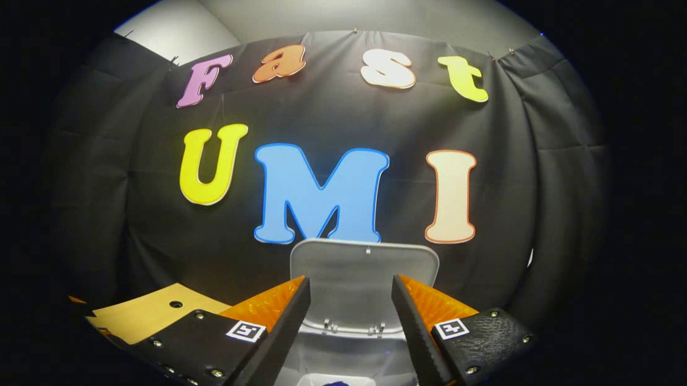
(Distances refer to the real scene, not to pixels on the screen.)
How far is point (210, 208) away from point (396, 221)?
1.822 ft

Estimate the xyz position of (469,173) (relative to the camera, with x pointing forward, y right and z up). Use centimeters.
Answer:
(47.8, 35.9, 6.6)

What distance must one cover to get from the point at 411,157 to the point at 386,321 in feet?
1.43

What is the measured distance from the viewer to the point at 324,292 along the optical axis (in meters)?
0.24

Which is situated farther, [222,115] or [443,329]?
[222,115]

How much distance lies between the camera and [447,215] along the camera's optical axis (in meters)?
0.48

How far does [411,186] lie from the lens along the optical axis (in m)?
0.49

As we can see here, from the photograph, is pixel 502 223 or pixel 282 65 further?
pixel 282 65

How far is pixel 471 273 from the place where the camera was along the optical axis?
463mm

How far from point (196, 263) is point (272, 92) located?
2.333 ft

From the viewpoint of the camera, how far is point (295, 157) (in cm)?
50.8

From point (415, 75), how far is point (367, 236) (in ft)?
1.98

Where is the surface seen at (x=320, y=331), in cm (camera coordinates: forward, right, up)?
(24.5, -4.2, -25.9)

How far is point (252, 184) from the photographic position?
1.684ft

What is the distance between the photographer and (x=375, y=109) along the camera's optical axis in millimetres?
510

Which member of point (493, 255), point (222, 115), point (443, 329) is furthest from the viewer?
point (222, 115)

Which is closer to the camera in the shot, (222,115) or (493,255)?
(493,255)

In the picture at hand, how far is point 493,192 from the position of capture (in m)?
0.47

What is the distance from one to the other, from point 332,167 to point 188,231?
56.0 cm

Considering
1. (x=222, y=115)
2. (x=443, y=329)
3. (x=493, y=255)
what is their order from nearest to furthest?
1. (x=443, y=329)
2. (x=493, y=255)
3. (x=222, y=115)

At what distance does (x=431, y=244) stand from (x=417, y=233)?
0.190 ft

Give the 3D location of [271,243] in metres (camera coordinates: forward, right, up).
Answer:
(0.504, -0.201, -0.156)

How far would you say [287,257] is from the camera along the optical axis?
50.1 cm
